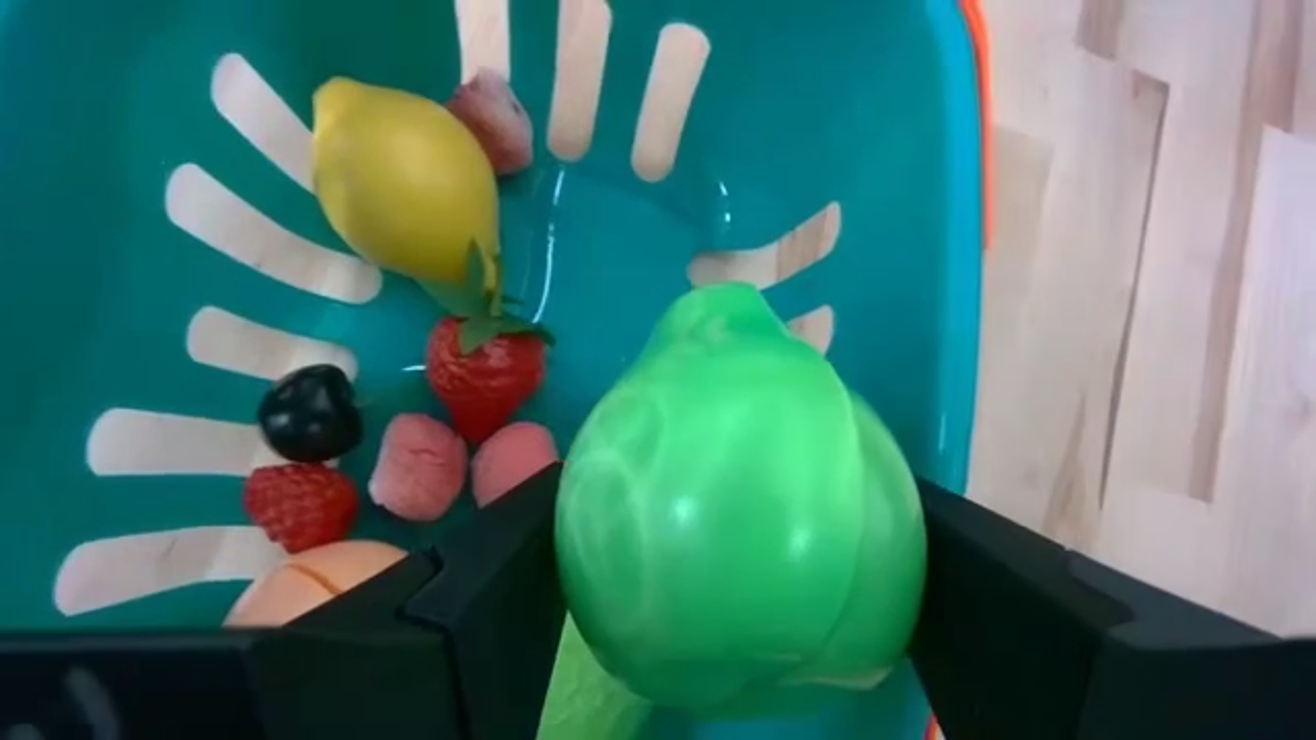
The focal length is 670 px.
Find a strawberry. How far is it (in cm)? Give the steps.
Position in the image: (484, 381)
Opposite edges: (429, 384), (510, 317)
Size in pixels = sqrt((510 - 429)**2 + (384 - 317)**2) = 105 px
Real size ~ 2.7 cm
Distance from the camera = focal length * real size / size in pixels = 670 * 2.7 / 105 = 17.2 cm
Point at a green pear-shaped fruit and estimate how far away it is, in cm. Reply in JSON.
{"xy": [730, 516], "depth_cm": 7.3}
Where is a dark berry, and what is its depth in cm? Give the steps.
Position in the image: (311, 414)
Opposite edges: (294, 373), (323, 461)
Size in pixels = sqrt((323 - 294)**2 + (461 - 373)**2) = 93 px
Real size ~ 2.4 cm
Distance from the camera = focal length * real size / size in pixels = 670 * 2.4 / 93 = 17.3 cm
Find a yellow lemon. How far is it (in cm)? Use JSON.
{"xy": [401, 173], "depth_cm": 15.4}
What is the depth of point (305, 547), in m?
0.17
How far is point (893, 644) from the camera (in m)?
0.08
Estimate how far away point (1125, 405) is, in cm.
23.7
